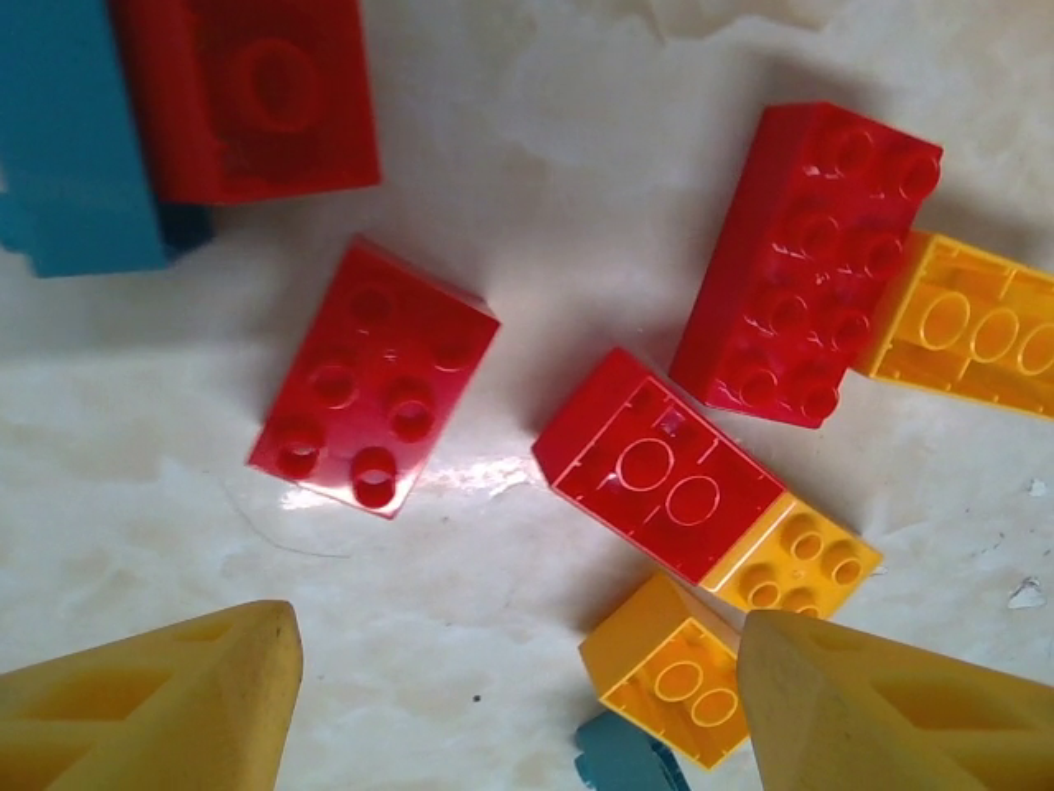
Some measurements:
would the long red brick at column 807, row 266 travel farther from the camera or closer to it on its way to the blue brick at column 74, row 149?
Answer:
closer
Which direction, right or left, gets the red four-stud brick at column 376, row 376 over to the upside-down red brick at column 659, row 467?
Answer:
right
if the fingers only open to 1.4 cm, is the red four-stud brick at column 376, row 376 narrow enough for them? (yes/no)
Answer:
No.
